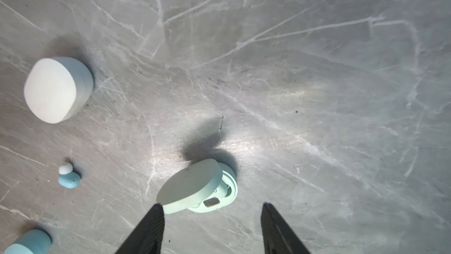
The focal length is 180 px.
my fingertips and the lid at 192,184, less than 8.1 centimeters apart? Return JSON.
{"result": true}

